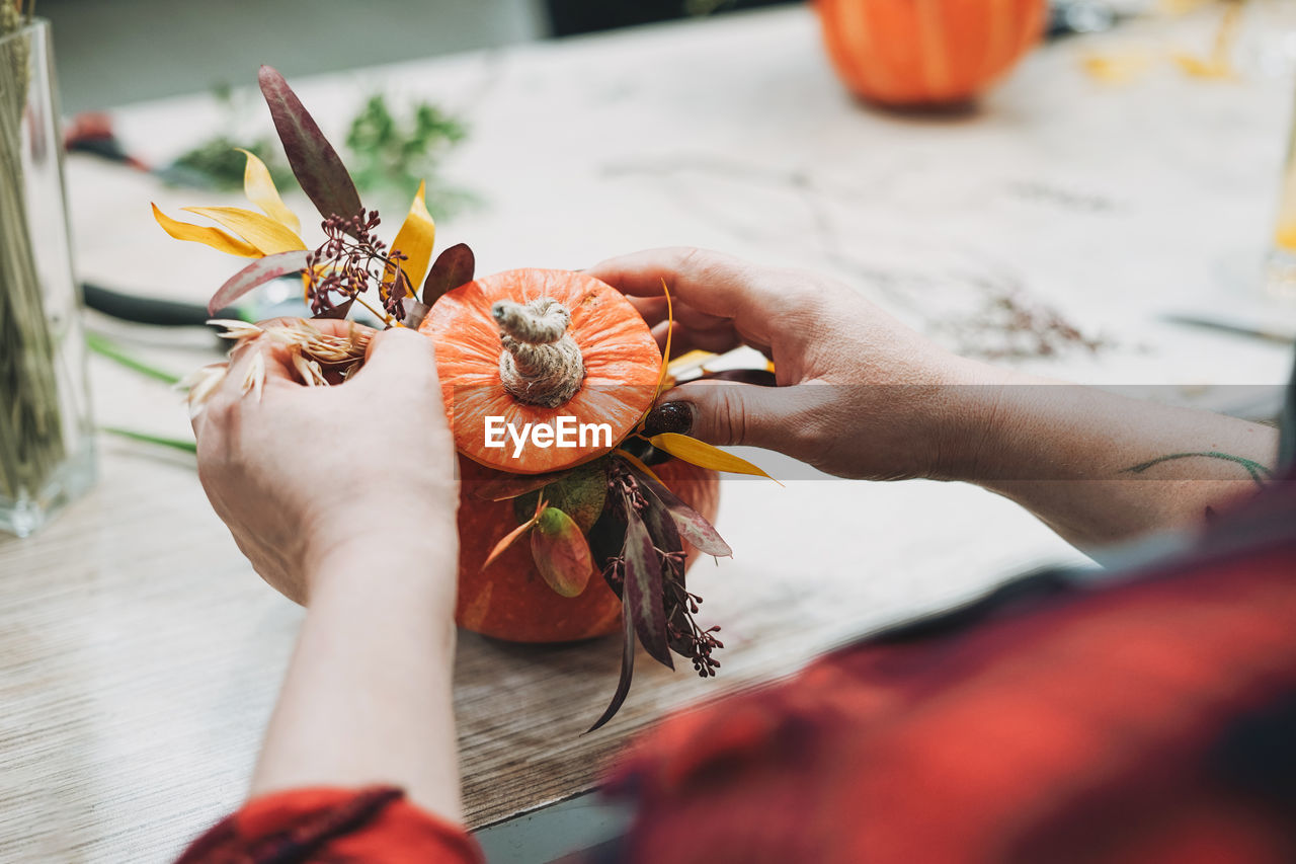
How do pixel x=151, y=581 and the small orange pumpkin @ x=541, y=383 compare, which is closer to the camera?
The small orange pumpkin @ x=541, y=383.
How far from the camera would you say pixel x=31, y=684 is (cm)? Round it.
53 centimeters.
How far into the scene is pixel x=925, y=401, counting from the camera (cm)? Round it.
54 centimeters.
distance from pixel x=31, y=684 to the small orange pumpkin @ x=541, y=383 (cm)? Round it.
25 centimeters.
